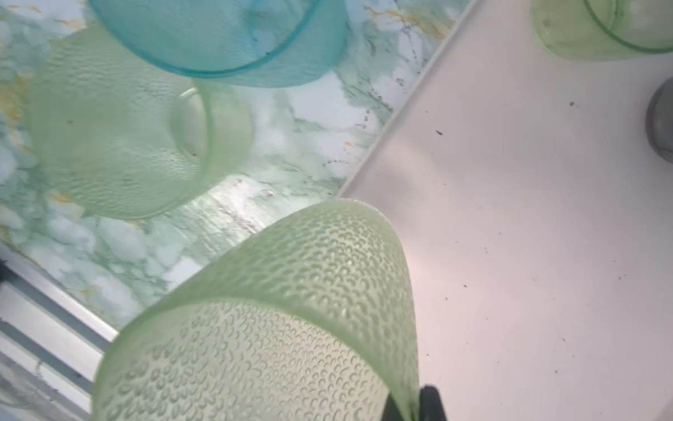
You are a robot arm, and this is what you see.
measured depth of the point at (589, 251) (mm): 222
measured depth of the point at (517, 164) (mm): 220
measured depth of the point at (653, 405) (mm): 233
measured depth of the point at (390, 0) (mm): 218
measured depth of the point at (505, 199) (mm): 225
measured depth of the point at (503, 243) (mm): 230
